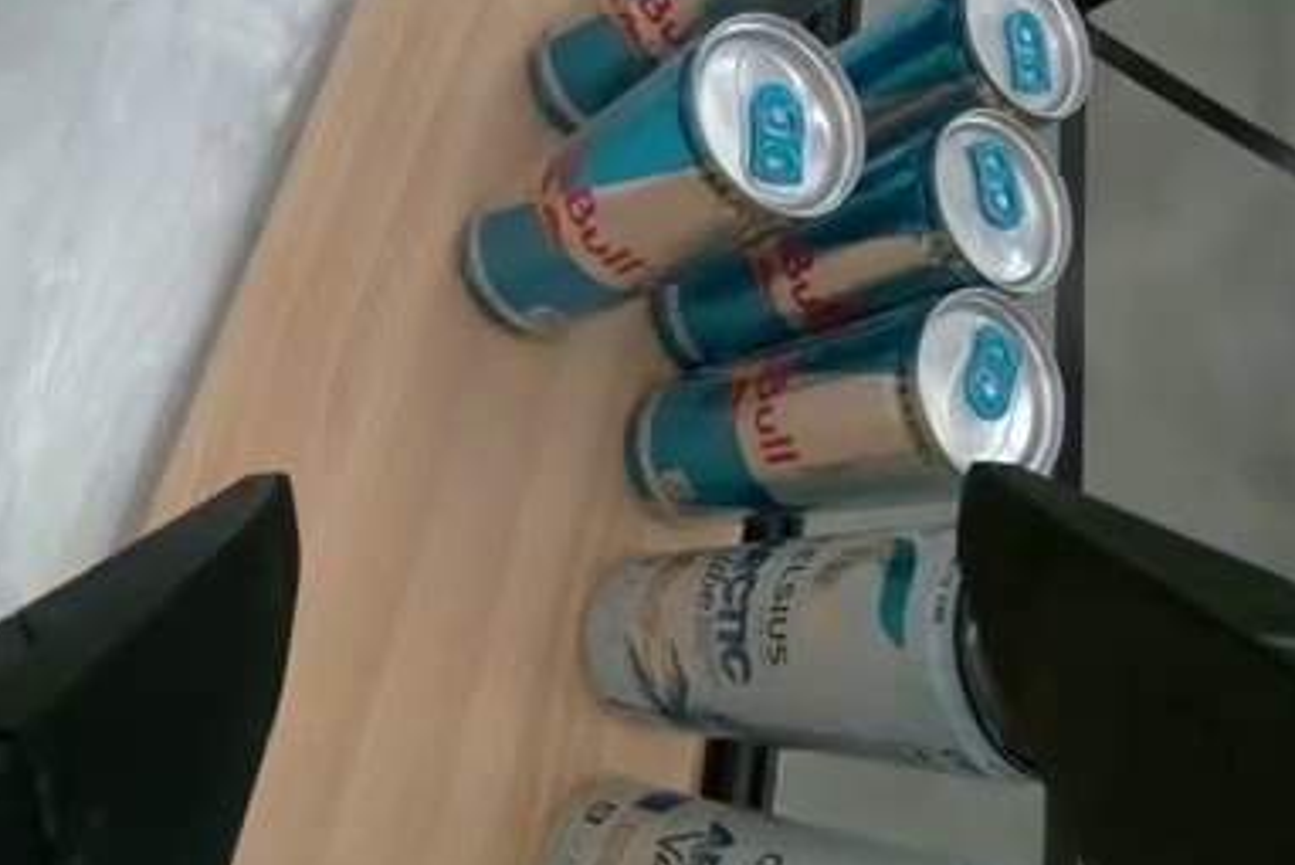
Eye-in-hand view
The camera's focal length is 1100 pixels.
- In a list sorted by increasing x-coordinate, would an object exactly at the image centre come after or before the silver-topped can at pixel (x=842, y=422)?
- Before
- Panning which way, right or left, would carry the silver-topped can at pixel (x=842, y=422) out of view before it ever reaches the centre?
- Left
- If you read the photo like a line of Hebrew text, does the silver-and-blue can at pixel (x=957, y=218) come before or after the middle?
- Before
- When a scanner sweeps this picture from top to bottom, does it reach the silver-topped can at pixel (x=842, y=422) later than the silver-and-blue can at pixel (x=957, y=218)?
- Yes
